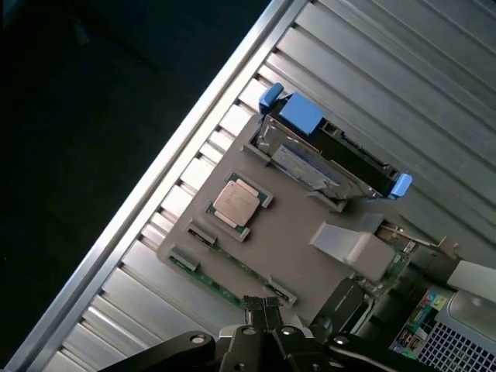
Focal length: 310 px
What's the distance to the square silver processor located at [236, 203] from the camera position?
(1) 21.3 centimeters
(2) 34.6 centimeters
(2) 34.6 centimeters

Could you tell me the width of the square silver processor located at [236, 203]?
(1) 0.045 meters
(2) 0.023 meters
(1) 0.045 meters

